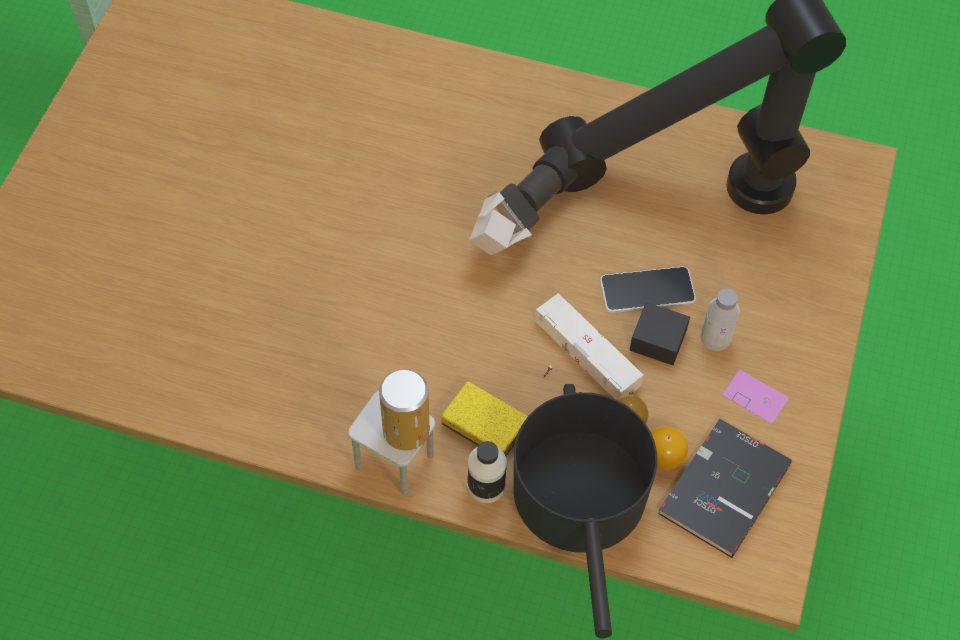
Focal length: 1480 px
Q: Work out how far the can at x=404, y=409 is from the camera's viewpoint. In m, please. Reply in plain English.
A: Around 1.96 m.
Q: How much distance separates the camera from the box at x=659, y=333 in m? Reply in plain English.
A: Depth: 2.24 m.
Q: What distance is the book at x=725, y=487 from the camera at in m? Reply in plain English.
A: The camera is 2.14 m from the book at x=725, y=487.
